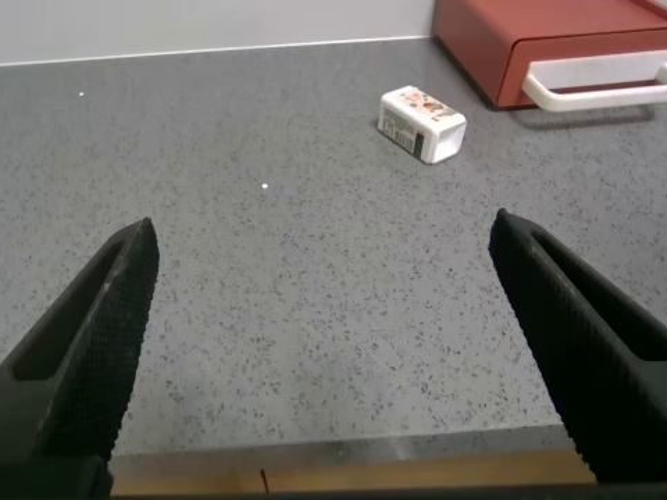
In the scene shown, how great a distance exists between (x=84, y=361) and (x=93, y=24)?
667 mm

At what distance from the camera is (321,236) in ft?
1.21

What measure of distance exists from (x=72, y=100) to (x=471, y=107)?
47.7 centimetres

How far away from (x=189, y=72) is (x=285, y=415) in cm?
48.5

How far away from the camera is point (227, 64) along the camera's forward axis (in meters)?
0.59

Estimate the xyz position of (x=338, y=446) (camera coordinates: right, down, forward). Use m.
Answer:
(0.002, 0.112, 0.256)

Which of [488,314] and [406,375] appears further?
[488,314]

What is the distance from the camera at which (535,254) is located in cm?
10.3

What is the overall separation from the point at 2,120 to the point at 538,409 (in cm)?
60.7

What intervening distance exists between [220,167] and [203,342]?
0.656ft

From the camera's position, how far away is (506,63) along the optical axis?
1.537 ft

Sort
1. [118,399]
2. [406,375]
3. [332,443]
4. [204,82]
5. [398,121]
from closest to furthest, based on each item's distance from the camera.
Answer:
1. [118,399]
2. [332,443]
3. [406,375]
4. [398,121]
5. [204,82]

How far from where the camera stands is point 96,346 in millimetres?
78

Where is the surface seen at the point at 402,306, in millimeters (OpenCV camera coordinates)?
(47, 40, 322)

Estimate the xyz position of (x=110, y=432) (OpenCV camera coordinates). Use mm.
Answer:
(-43, 35, 83)

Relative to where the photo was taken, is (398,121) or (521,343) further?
(398,121)

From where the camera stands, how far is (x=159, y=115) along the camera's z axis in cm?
50.0

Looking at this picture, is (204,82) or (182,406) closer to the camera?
(182,406)

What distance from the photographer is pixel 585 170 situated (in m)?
0.44

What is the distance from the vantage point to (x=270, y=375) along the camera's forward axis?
0.28 metres

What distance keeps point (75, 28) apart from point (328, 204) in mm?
475

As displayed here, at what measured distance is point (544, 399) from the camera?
27.8 cm

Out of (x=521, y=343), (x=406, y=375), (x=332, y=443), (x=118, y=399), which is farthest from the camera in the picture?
(x=521, y=343)
